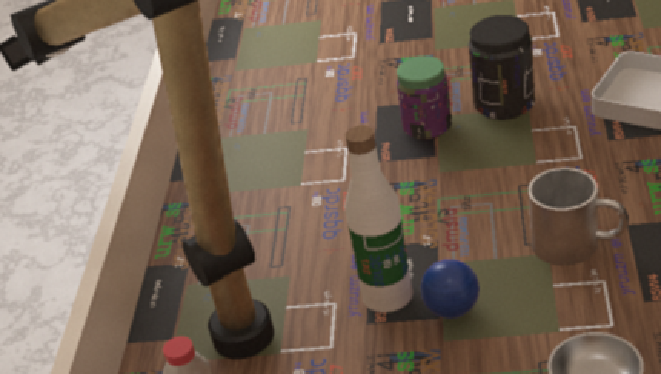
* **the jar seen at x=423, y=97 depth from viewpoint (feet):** 5.1
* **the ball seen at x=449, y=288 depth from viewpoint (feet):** 4.1
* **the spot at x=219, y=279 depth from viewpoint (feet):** 4.1
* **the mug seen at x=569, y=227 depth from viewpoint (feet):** 4.3
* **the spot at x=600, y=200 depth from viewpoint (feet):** 4.3
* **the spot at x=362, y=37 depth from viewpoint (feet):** 6.0
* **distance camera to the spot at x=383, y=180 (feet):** 4.1
